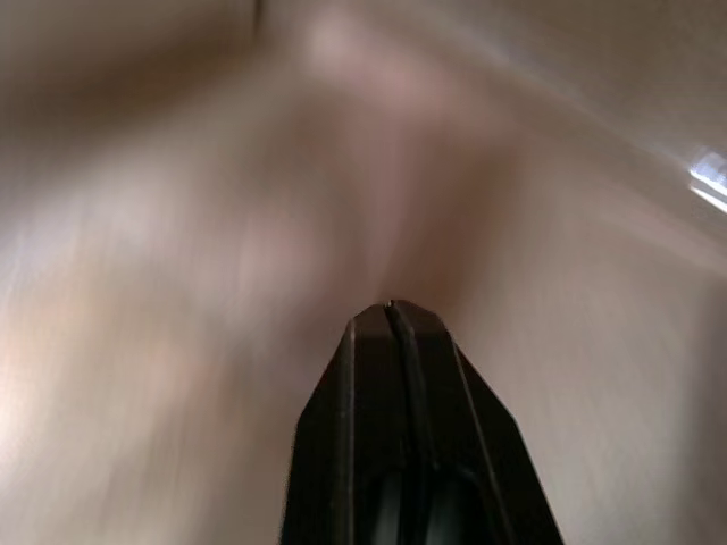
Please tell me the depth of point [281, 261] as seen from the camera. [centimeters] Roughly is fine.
10 cm

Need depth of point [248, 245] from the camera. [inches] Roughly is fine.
4 in

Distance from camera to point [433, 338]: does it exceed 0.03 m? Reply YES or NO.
YES

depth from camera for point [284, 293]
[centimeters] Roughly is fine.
10 cm

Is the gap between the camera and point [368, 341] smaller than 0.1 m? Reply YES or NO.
YES

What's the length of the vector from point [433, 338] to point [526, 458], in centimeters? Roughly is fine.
2 cm

